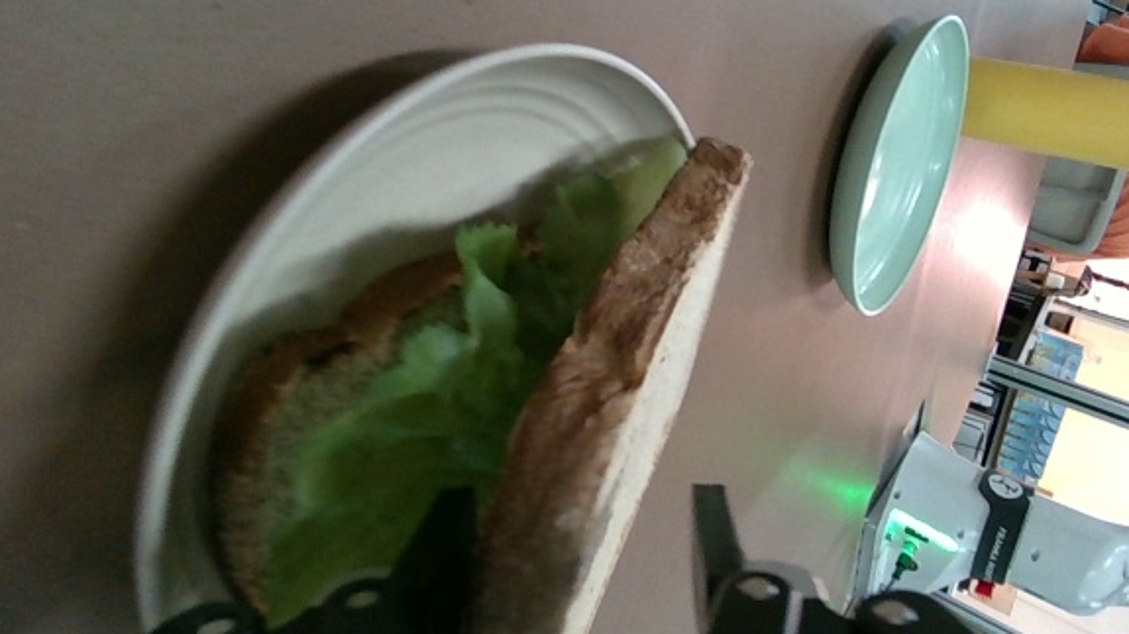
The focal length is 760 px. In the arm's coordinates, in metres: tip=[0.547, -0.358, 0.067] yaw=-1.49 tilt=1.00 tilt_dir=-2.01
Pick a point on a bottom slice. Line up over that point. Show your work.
Bottom slice: pixel (268, 397)
Spot straight below the gripper: (428, 430)
Error right in the image ~ -0.030 m
Error up in the image ~ 0.028 m
Image right, in the arm's axes = (cos(yaw), sin(yaw)) = (cos(-1.49), sin(-1.49)) = (0.081, -0.997)
Image up, in the arm's axes = (-sin(yaw), cos(yaw)) = (0.997, 0.081)
Move = error right * image right + error up * image up = -0.030 * (0.081, -0.997) + 0.028 * (0.997, 0.081) = (0.025, 0.032) m
New position = tip + move = (0.547, -0.358) + (0.025, 0.032) = (0.572, -0.326) m
Distance to move = sqrt(0.025**2 + 0.032**2) = 0.041 m
Already lined up (within 0.02 m)? 0.041 >= 0.02, so no
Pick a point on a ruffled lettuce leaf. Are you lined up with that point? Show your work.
Ruffled lettuce leaf: pixel (462, 379)
Spot straight below the gripper: (428, 430)
Error right in the image ~ 0.012 m
Error up in the image ~ 0.009 m
Image right, in the arm's axes = (cos(yaw), sin(yaw)) = (cos(-1.49), sin(-1.49)) = (0.081, -0.997)
Image up, in the arm's axes = (-sin(yaw), cos(yaw)) = (0.997, 0.081)
Move = error right * image right + error up * image up = 0.012 * (0.081, -0.997) + 0.009 * (0.997, 0.081) = (0.010, -0.011) m
New position = tip + move = (0.547, -0.358) + (0.010, -0.011) = (0.557, -0.369) m
Distance to move = sqrt(0.010**2 + (-0.011)**2) = 0.015 m
Lined up (within 0.02 m)? 0.015 < 0.02, so yes
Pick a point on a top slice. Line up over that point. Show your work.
Top slice: pixel (637, 311)
Spot straight below the gripper: (428, 430)
Error right in the image ~ 0.022 m
Error up in the image ~ 0.043 m
Image right, in the arm's axes = (cos(yaw), sin(yaw)) = (cos(-1.49), sin(-1.49)) = (0.081, -0.997)
Image up, in the arm's axes = (-sin(yaw), cos(yaw)) = (0.997, 0.081)
Move = error right * image right + error up * image up = 0.022 * (0.081, -0.997) + 0.043 * (0.997, 0.081) = (0.045, -0.018) m
New position = tip + move = (0.547, -0.358) + (0.045, -0.018) = (0.592, -0.376) m
Distance to move = sqrt(0.045**2 + (-0.018)**2) = 0.048 m
Already lined up (within 0.02 m)? 0.048 >= 0.02, so no
